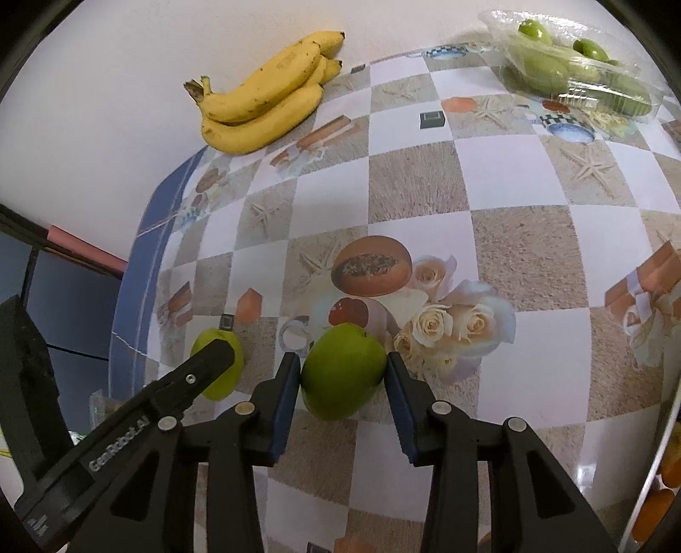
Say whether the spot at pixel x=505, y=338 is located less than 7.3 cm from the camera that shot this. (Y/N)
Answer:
N
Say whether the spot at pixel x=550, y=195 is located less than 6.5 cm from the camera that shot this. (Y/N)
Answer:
N
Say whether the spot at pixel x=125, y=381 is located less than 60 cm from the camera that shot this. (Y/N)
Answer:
Y
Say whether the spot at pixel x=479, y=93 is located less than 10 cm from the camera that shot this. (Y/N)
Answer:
N
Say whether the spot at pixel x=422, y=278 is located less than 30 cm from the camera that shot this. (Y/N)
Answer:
Y
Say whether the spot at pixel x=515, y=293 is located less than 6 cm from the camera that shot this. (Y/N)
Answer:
N
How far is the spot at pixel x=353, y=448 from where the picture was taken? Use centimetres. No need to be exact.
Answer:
about 13 cm
